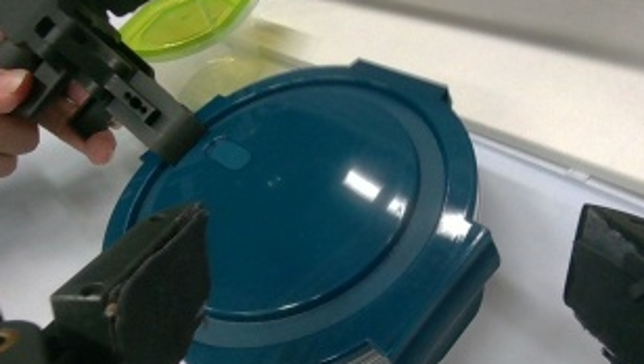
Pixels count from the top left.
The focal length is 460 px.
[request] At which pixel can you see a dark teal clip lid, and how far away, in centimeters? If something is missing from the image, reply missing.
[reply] 308,185, 18 centimeters
